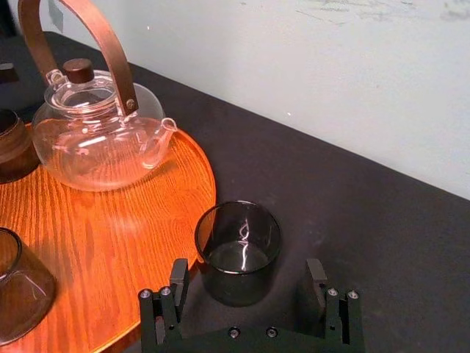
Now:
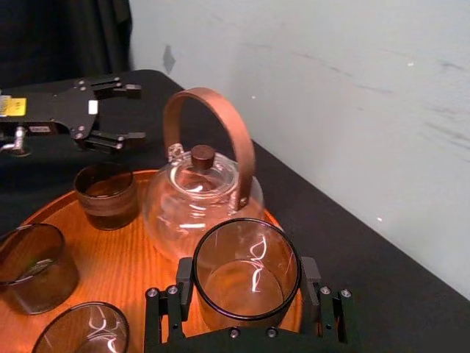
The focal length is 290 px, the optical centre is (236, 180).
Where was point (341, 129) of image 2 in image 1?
[232, 33]
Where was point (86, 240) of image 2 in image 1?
out of view
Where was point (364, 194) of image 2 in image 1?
[269, 94]
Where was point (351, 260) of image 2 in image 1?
[265, 154]
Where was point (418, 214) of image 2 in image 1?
[316, 95]
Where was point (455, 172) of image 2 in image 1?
[333, 40]
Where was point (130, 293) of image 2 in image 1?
[40, 229]
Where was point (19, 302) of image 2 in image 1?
out of view
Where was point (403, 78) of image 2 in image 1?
out of view
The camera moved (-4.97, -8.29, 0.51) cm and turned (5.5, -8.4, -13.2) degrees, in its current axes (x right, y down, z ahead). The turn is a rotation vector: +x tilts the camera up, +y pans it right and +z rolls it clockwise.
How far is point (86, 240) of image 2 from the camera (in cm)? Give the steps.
Same point in image 1: out of view, so can't triangulate
Depth ≈ 35.1 cm
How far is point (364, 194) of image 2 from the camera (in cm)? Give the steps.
Same point in image 1: (269, 94)
Lens distortion: small
Without the rotation = (269, 94) rotated by (-5.5, 8.4, 13.2) degrees = (328, 136)
Shift in y = 136 − 194 = -58 px
Pixels from centre = 136 − 180 = -44 px
Depth = (focal length × move down − pixels from centre × move ahead) / shift = (290 × (-8.29) − (-44) × 0.51) / (-58) = (-2404.1 − (-22.44)) / (-58) = -2381.66 / (-58) = 41.1 cm
